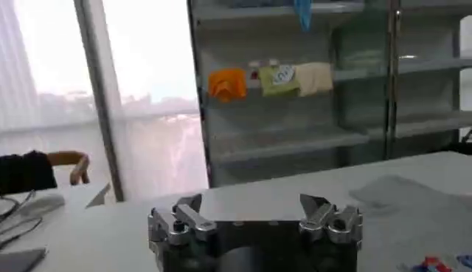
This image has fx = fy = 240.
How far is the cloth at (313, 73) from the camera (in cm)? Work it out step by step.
True span ≈ 15.1 cm
Edges: (312, 63), (316, 92)
Span in the image = √((316 − 312)² + (92 − 63)²) = 29 px
Distance = focal length × true span / span in the image = 240 × 15.1 / 29 = 125.0 cm
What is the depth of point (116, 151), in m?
1.768
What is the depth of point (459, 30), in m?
1.807
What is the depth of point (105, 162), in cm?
178.3
